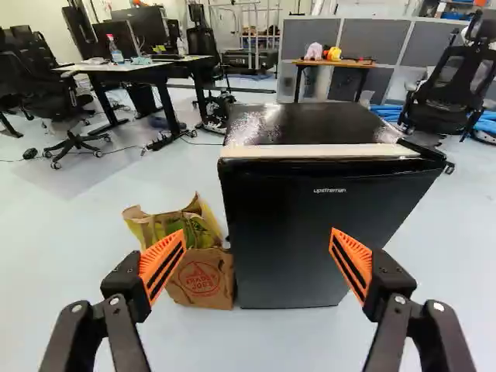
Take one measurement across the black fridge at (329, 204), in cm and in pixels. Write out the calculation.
Actual size ≈ 44.5 cm
Opposite edges: (224, 208), (418, 202)
Apparent size = √((418 − 224)² + (208 − 202)²) = 194 px
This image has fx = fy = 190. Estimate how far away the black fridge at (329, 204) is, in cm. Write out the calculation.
Distance from the camera = focal length × actual size ÷ apparent size = 190 × 44.5 ÷ 194 = 43.6 cm
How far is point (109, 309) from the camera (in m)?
0.099
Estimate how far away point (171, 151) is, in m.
2.021
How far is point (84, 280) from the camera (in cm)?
96.2
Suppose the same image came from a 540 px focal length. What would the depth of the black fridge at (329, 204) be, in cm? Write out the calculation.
Distance from the camera = focal length × actual size ÷ apparent size = 540 × 44.5 ÷ 194 = 123.9 cm
